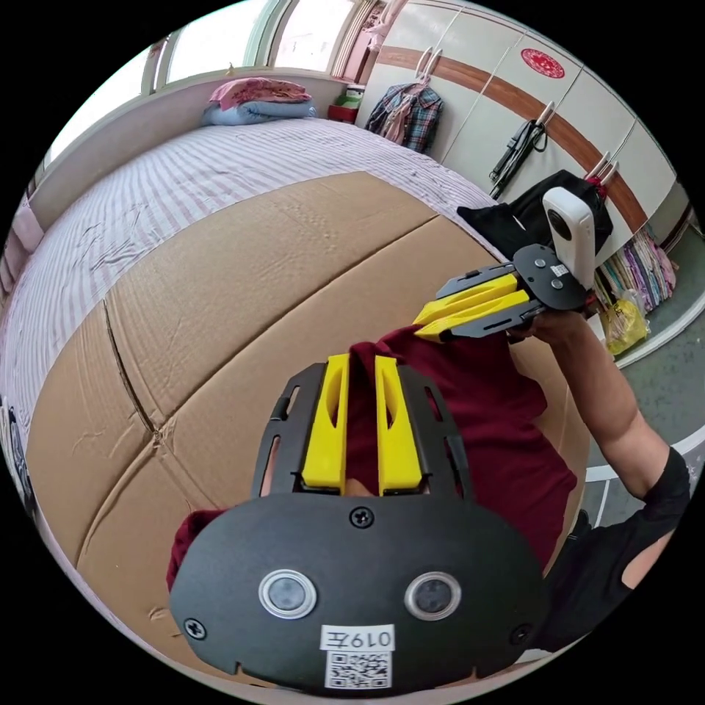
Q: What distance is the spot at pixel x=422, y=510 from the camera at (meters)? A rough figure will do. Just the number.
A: 0.05
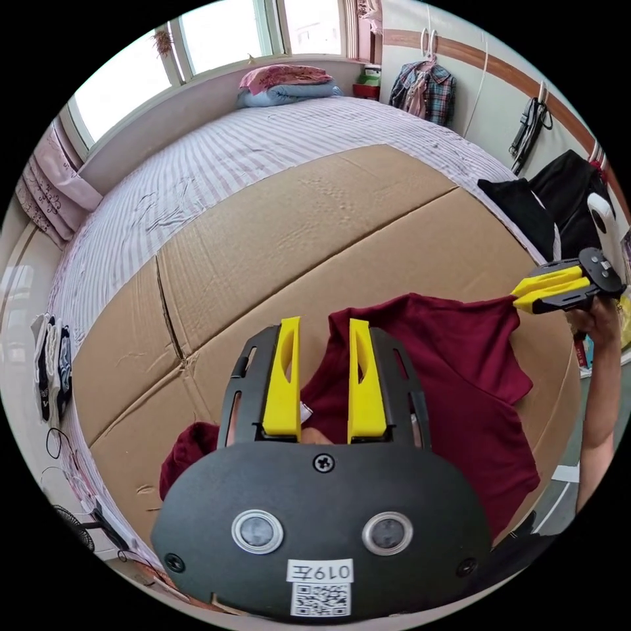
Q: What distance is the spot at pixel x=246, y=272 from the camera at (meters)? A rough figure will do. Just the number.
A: 0.28
